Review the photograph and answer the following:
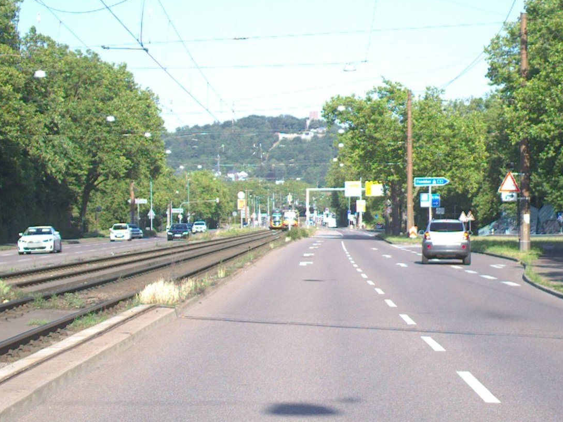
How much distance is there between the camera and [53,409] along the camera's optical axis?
1337 cm

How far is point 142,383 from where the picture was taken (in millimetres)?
15690

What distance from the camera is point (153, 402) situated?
1409 centimetres

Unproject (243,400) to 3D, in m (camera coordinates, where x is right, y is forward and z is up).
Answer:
(-0.31, 14.30, -1.51)

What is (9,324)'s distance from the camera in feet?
82.2

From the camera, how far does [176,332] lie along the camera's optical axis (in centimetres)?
2260

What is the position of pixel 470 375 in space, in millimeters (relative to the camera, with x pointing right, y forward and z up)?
(1829, 17140, -1576)

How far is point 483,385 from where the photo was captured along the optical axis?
630 inches

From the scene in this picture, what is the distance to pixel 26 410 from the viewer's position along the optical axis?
12.3 meters

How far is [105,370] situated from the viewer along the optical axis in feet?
54.9

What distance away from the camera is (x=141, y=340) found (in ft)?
65.3
